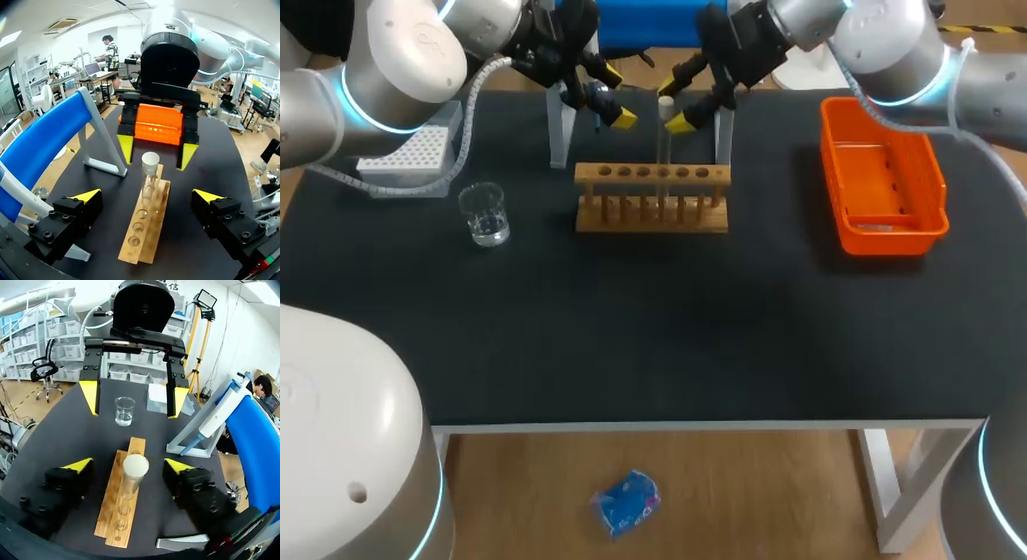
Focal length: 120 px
From this vantage point, how far off is the spot at pixel (x=200, y=370)? It's 6.7 ft away.
So how far away from us is the spot at pixel (x=215, y=379) in this picture? Approximately 7.0 ft.
How much more distant from the viewpoint is the spot at pixel (x=75, y=380) than the spot at pixel (x=100, y=456)? Around 5.1 ft, I think.
